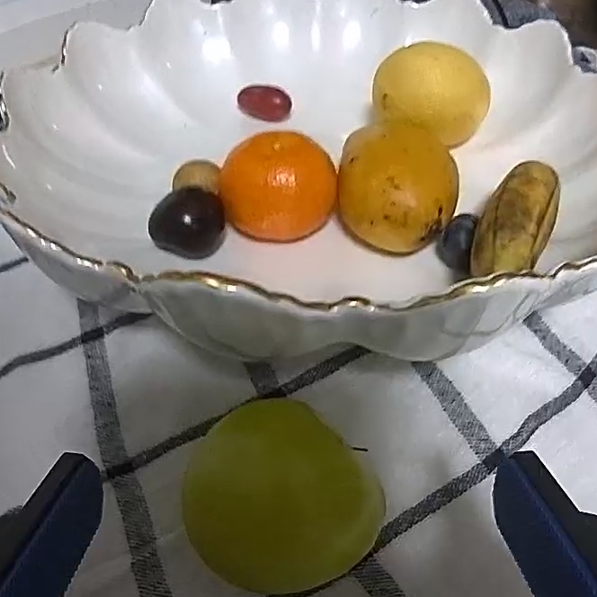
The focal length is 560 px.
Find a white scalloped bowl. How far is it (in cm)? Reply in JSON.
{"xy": [91, 146], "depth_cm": 24.7}
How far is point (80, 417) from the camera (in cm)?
17.4
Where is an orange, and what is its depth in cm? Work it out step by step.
Pixel: (276, 182)
Edge pixels: (219, 186), (336, 186)
Size in pixels = 336 − 219 = 117 px
Real size ≈ 4.5 cm
Depth = focal length × real size / size in pixels = 560 × 4.5 / 117 = 21.5 cm
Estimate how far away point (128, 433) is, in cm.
17.0
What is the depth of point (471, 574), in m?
0.136
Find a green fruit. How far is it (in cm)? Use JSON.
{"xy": [280, 503], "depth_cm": 11.3}
